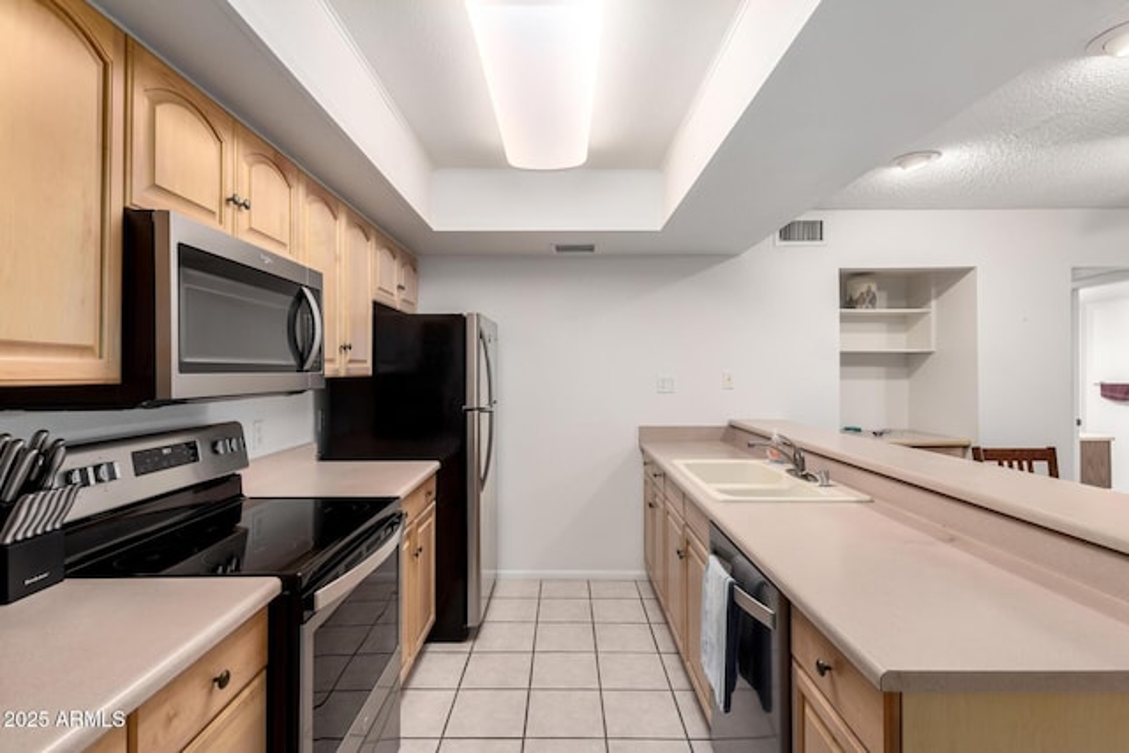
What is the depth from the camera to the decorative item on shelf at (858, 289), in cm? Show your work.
Opposite edges: (843, 291), (878, 291)
Physical size parallel to the image plane: about 24.3 cm
Apparent size = 878 - 843 = 35 px
Focal length: about 520 px
Depth = focal length * physical size / apparent size = 520 * 24.3 / 35 = 361.0 cm
